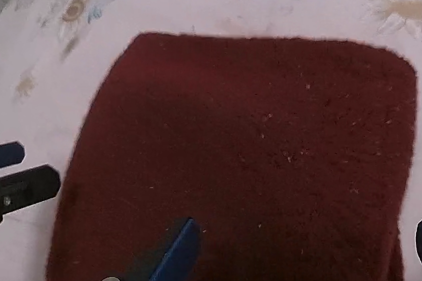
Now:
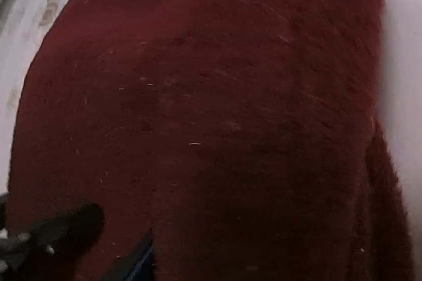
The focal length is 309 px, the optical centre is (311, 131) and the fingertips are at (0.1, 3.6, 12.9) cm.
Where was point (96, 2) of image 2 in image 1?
[175, 50]
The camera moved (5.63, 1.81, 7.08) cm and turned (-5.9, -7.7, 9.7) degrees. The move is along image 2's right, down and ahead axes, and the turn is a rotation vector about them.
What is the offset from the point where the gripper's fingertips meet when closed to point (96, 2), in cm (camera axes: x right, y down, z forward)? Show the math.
Same point in image 1: (175, 50)
Lens distortion: too large to triangulate
Depth ~ 15.9 cm
Right of the camera ~ -14.7 cm
Down from the camera ~ -8.8 cm
From the fingertips = (right, down, depth) - fingertips = (-14.7, -8.8, 15.9) - (0.1, 3.6, 12.9) = (-14.8, -12.4, 3.0) cm
Between the fingers? no
